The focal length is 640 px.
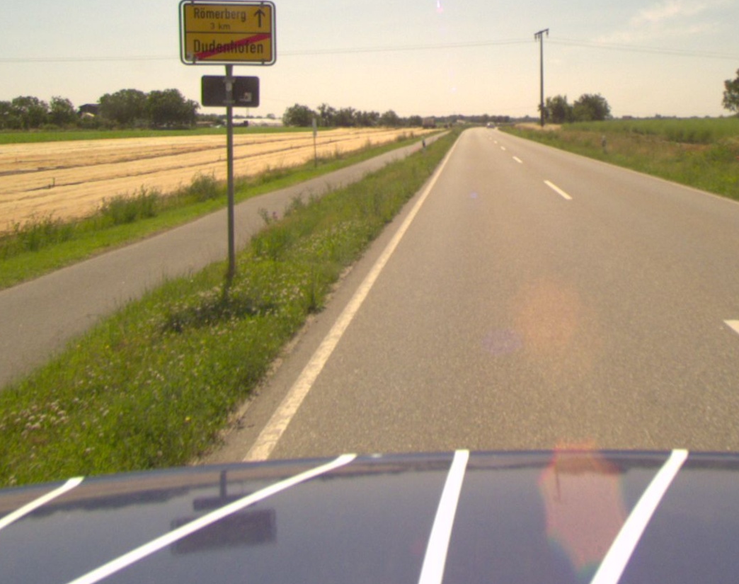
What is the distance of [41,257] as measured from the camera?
38.0 ft

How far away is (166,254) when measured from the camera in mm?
11437

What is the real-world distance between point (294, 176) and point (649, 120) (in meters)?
53.8

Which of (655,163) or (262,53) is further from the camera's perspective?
(655,163)

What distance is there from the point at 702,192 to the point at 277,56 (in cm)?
1112

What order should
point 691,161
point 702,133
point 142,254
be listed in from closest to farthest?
point 142,254
point 691,161
point 702,133

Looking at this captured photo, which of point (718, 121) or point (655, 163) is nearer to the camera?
point (655, 163)

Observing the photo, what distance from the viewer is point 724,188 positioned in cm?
1339

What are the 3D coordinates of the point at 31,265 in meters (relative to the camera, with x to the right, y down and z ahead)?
(-5.01, -0.51, 10.79)

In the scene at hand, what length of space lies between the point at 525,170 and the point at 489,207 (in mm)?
8769

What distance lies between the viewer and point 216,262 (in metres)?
10.5

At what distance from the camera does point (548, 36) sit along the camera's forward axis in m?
64.2

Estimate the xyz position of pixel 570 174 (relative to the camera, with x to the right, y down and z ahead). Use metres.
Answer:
(6.09, -3.38, 18.57)

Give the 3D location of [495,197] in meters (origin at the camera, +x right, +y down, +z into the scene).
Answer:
(2.75, -1.98, 13.72)

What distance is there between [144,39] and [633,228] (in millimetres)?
7132

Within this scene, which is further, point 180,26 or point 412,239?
point 412,239

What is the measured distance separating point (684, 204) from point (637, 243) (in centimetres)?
467

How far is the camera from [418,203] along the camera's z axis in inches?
529

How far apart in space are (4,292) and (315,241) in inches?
156

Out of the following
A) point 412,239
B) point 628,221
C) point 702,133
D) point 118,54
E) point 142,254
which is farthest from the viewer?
point 702,133

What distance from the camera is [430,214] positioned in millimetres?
11732

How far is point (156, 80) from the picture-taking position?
21.2 ft

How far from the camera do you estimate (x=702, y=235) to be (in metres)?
8.73
